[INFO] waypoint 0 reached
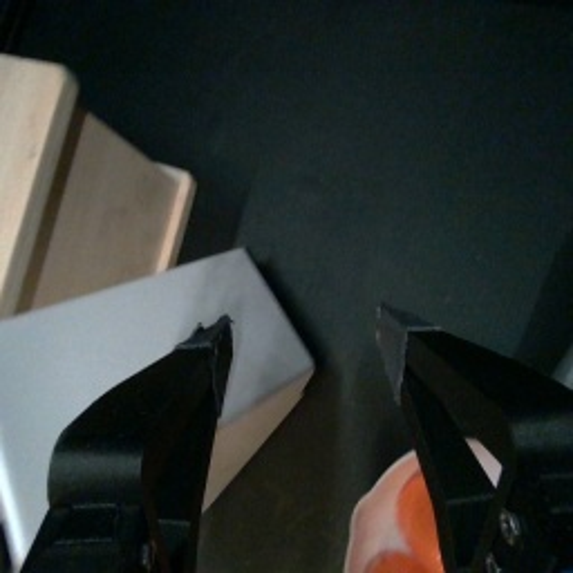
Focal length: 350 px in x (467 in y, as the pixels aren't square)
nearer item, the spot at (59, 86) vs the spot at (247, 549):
The spot at (59, 86)
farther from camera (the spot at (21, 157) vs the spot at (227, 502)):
The spot at (227, 502)
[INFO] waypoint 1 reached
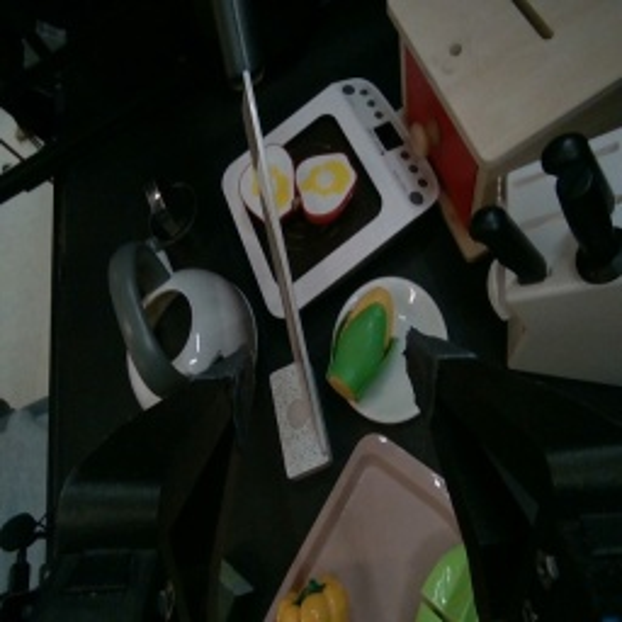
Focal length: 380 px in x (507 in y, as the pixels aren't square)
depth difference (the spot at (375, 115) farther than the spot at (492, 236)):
21cm
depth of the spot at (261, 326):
40cm
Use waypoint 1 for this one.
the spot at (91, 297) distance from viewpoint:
48cm
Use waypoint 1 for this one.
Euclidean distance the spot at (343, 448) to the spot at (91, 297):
35cm
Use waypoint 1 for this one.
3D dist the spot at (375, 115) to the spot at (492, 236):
25cm
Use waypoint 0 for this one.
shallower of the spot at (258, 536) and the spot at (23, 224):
The spot at (23, 224)
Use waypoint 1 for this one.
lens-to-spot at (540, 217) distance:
25cm
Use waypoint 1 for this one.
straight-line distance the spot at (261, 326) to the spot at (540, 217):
26cm
